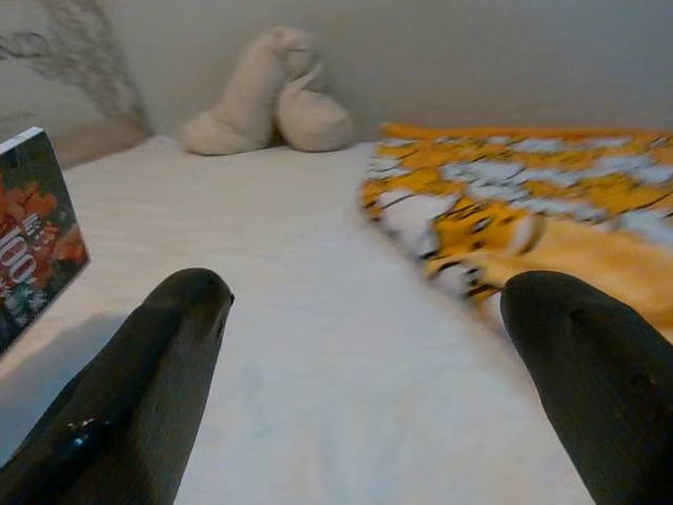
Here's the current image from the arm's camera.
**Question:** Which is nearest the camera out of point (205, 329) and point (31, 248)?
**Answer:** point (205, 329)

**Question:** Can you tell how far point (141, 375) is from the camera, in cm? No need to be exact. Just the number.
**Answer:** 6

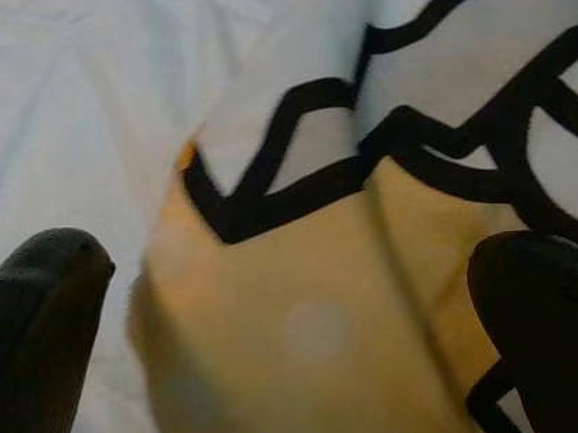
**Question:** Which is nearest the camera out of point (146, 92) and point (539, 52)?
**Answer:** point (539, 52)

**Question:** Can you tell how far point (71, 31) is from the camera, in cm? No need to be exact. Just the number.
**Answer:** 18

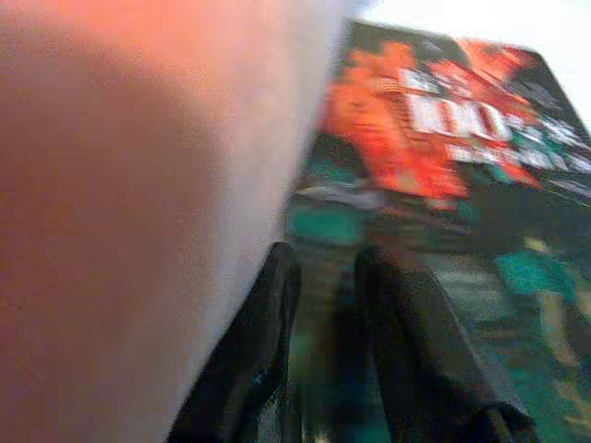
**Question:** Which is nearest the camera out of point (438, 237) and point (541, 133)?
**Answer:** point (438, 237)

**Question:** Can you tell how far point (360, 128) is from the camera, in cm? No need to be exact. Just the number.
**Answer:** 14

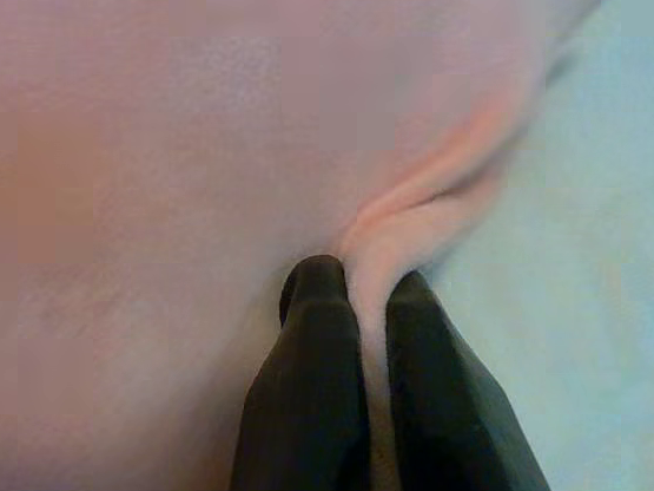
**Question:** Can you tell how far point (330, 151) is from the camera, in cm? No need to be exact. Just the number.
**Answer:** 9

